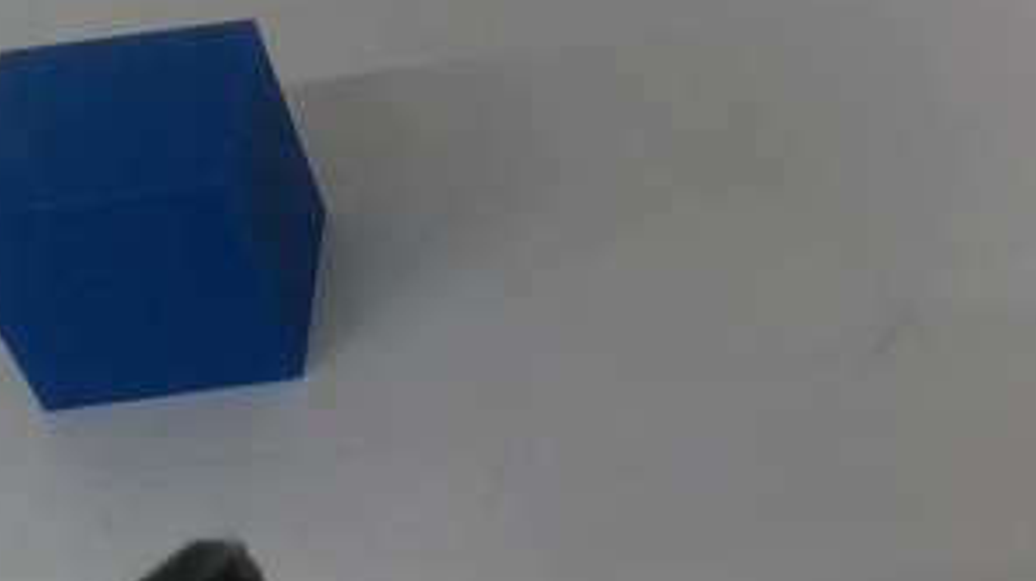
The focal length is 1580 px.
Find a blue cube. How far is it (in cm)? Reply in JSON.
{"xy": [134, 211], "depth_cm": 27.5}
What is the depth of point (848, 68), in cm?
36.7
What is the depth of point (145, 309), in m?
0.292
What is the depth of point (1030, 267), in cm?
31.3
